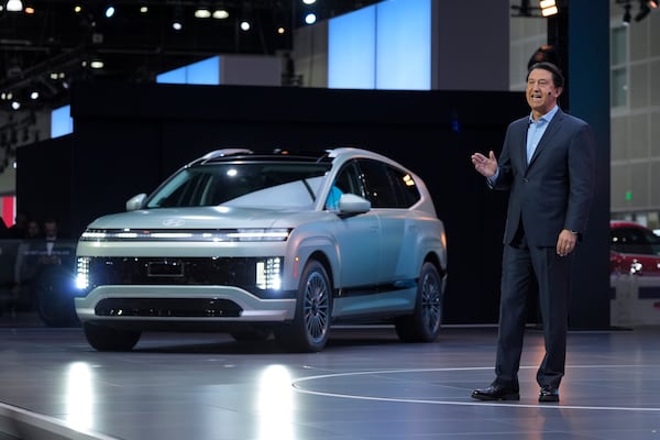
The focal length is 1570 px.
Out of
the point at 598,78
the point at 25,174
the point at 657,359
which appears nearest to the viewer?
the point at 657,359

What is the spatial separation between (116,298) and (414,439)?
6.69 meters

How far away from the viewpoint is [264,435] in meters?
6.90

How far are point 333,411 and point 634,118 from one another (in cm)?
4893

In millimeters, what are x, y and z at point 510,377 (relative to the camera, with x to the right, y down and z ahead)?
(1022, 892, 8891)

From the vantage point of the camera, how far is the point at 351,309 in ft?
47.1

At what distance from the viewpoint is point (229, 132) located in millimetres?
19594

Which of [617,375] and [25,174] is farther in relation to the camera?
[25,174]

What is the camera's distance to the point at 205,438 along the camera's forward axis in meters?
6.82

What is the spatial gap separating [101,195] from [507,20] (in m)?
5.75

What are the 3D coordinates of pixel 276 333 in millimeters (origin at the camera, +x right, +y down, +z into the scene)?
(-449, 958, 13242)

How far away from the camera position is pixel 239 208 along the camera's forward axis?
13656 mm

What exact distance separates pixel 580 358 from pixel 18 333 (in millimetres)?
6894

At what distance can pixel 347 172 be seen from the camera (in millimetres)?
14867

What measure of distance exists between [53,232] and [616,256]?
24.6ft

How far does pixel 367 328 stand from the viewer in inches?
751

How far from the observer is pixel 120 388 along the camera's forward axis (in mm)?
9547

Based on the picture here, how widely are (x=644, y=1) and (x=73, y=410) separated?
31.0 m

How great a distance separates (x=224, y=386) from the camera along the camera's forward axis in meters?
9.70

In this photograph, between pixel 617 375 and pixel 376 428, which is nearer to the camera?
pixel 376 428

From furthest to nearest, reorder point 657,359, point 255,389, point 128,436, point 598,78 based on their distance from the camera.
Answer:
point 598,78, point 657,359, point 255,389, point 128,436

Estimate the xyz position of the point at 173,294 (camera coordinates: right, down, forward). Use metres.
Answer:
(-1.29, 0.61, 12.93)
